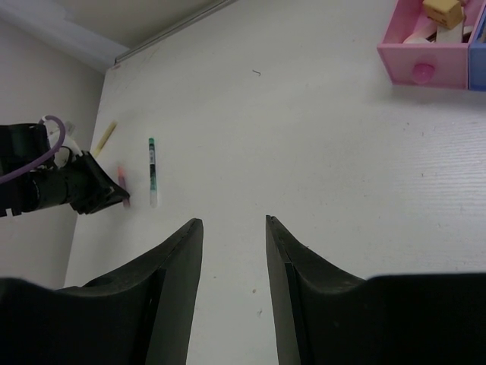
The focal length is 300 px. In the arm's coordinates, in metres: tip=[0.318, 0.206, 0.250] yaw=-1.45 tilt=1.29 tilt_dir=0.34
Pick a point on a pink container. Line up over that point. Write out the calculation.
Pink container: pixel (437, 65)
Where the gripper would land: (365, 259)
Error right in the image ≈ 0.103 m
Error up in the image ≈ 0.164 m
Image right, in the arm's axes = (cos(yaw), sin(yaw)) = (cos(-1.45), sin(-1.45)) = (0.121, -0.993)
Image up, in the arm's axes = (-sin(yaw), cos(yaw)) = (0.993, 0.121)
Move = error right × image right + error up × image up = 0.103 × (0.121, -0.993) + 0.164 × (0.993, 0.121) = (0.175, -0.082) m
Target = tip + move = (0.318, 0.206) + (0.175, -0.082) = (0.493, 0.124) m
Length of the move = √(0.175² + (-0.082)²) = 0.193 m
Lined up before moving (within 0.02 m)? 0.193 ≥ 0.02, so no
